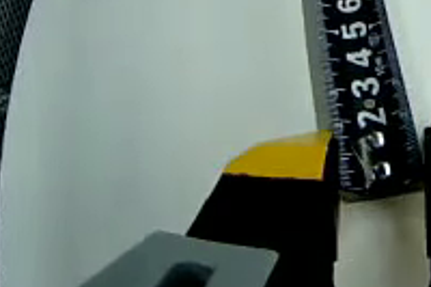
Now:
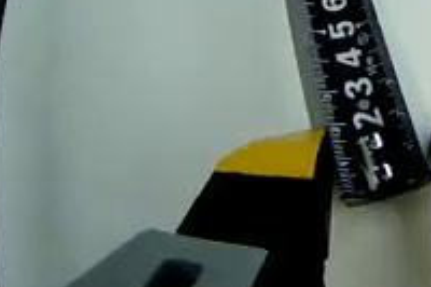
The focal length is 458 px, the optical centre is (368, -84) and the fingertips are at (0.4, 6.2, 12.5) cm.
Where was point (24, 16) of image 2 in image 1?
[41, 45]
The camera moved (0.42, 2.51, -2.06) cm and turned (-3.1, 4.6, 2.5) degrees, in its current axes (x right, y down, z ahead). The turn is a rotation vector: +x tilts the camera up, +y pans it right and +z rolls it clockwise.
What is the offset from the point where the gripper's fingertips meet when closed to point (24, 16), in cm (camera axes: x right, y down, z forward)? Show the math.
Same point in image 1: (41, 45)
Lens distortion: too large to triangulate
Depth by eye ≈ 15.3 cm
Right of the camera ≈ -14.8 cm
Down from the camera ≈ 4.3 cm
From the fingertips = (right, down, depth) - fingertips = (-14.8, 4.3, 15.3) - (0.4, 6.2, 12.5) = (-15.2, -1.9, 2.8) cm
Is that point where the fingertips would close? no
